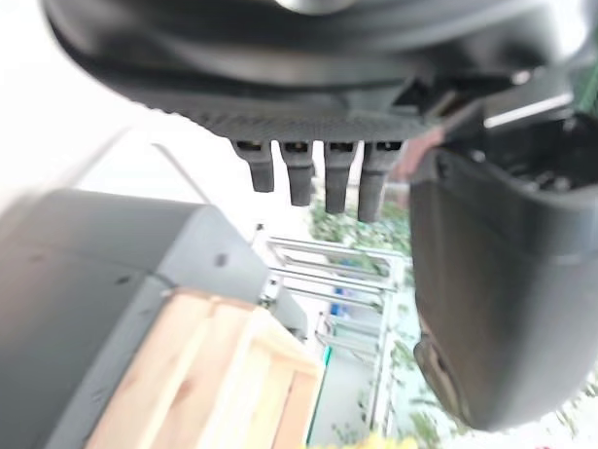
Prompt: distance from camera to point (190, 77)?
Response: 53 mm

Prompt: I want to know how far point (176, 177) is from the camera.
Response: 861 mm

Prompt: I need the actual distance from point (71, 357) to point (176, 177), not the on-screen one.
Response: 598 mm

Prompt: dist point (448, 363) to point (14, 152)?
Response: 743 mm

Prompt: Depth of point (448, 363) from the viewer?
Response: 84 mm

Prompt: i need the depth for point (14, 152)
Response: 555 mm

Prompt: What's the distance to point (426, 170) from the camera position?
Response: 66 mm

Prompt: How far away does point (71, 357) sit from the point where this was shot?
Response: 340 mm

